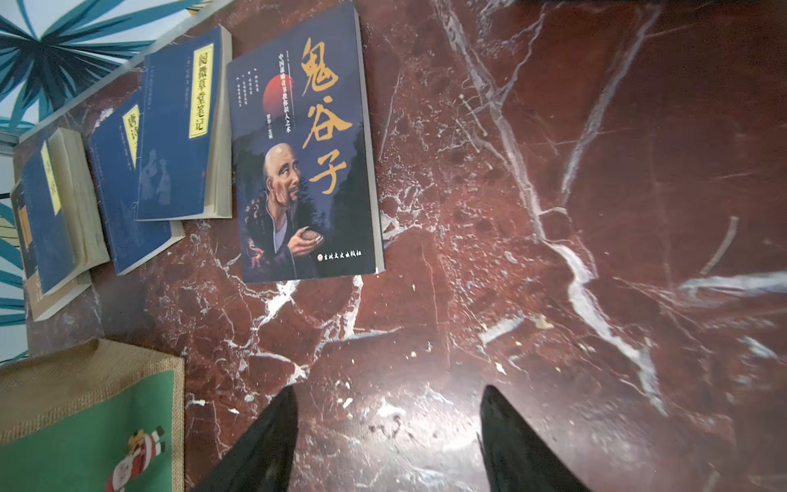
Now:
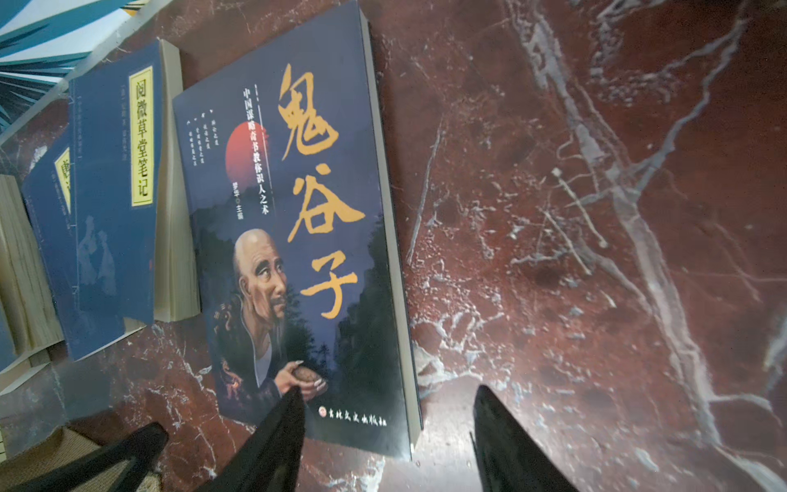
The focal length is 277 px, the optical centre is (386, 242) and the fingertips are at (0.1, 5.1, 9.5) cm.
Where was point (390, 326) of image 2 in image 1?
[365, 190]
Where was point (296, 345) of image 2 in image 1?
[304, 216]
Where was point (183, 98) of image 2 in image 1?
[235, 62]
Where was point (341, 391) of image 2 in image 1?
[333, 240]
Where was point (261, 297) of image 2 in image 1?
[282, 189]
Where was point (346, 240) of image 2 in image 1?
[340, 142]
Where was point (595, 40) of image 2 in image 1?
[479, 24]
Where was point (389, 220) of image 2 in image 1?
[367, 127]
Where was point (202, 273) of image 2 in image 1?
[238, 182]
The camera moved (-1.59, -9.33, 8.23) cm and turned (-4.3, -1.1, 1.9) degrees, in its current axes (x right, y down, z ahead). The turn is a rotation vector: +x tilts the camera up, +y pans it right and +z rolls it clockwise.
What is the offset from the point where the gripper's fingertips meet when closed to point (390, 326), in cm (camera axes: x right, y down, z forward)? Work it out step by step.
In image 1: (365, 190)
Lens distortion: small, but non-square pixels can throw off triangulation
Depth by eye ~ 13.7 cm
Right of the camera ~ 0.2 cm
Down from the camera ~ 3.9 cm
Offset = (right, down, depth) - fingertips = (0.2, 3.9, 13.7) - (0.1, 5.1, 9.5) = (0.1, -1.2, 4.2) cm
If I closed now, would that point be between the fingertips? no
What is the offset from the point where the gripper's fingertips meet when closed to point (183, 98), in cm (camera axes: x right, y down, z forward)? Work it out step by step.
In image 1: (235, 62)
Lens distortion: small, but non-square pixels can throw off triangulation
Depth by eye ~ 18.7 cm
Right of the camera ~ -13.7 cm
Down from the camera ~ -9.1 cm
Offset = (right, down, depth) - fingertips = (-13.7, -9.1, 18.7) - (0.1, 5.1, 9.5) = (-13.8, -14.2, 9.2) cm
If I closed now, would that point be between the fingertips? no
